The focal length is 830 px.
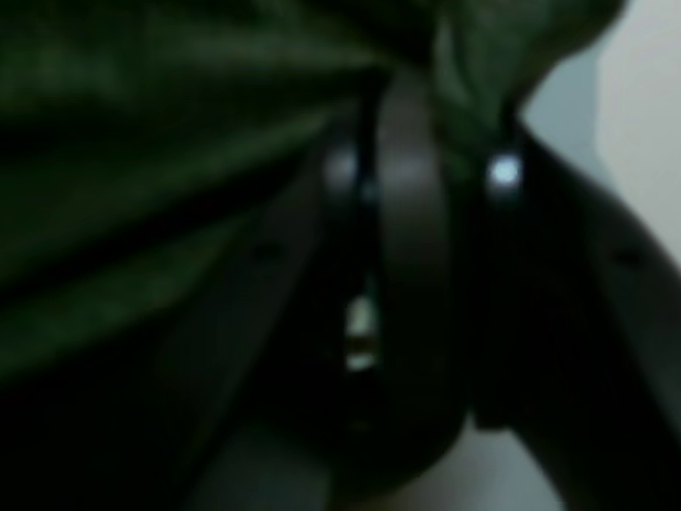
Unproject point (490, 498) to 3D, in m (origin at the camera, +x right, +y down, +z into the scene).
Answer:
(0.038, 0.059, 0.208)

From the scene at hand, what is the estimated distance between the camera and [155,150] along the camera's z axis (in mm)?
151

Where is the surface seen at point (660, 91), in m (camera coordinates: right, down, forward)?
(0.075, -0.038, 0.185)

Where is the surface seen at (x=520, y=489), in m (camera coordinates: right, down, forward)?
(0.045, 0.057, 0.206)

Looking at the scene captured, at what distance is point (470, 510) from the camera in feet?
0.687

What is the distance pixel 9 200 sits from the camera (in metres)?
0.158

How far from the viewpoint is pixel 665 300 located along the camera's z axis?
0.071 m

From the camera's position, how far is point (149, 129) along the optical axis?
15.1 cm

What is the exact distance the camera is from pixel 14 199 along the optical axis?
15.8 centimetres

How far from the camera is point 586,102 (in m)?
0.190

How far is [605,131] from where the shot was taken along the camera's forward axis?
190mm

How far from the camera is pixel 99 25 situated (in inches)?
5.96
